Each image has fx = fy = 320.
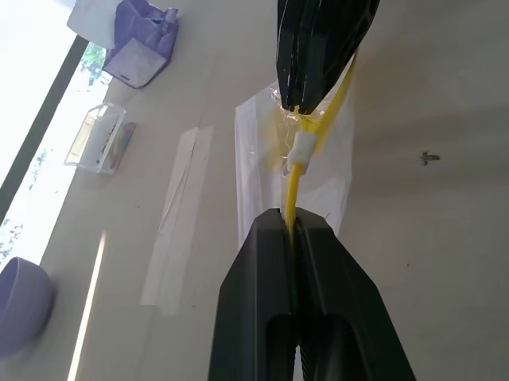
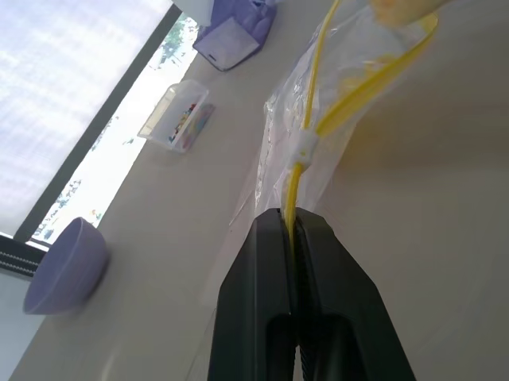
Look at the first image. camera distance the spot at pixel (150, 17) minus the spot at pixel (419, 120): 34 cm
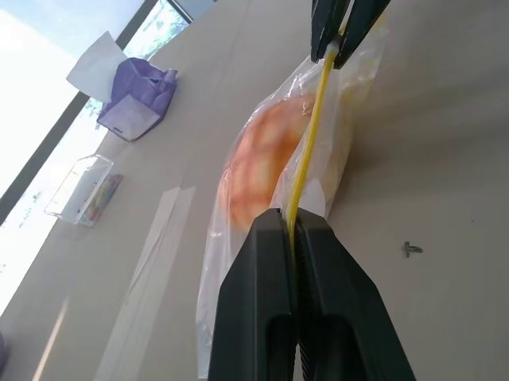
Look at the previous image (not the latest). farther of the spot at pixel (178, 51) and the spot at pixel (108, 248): The spot at pixel (178, 51)
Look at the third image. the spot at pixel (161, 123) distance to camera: 47 cm
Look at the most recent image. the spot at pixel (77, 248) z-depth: 44 cm
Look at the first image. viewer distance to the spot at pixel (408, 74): 16 cm
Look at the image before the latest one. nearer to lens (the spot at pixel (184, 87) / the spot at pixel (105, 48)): The spot at pixel (184, 87)
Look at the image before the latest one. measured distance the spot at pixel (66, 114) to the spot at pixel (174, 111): 40 cm
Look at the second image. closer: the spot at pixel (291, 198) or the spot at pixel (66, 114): The spot at pixel (291, 198)
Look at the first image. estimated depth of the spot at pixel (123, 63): 49 cm
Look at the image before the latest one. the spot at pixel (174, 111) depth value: 50 cm
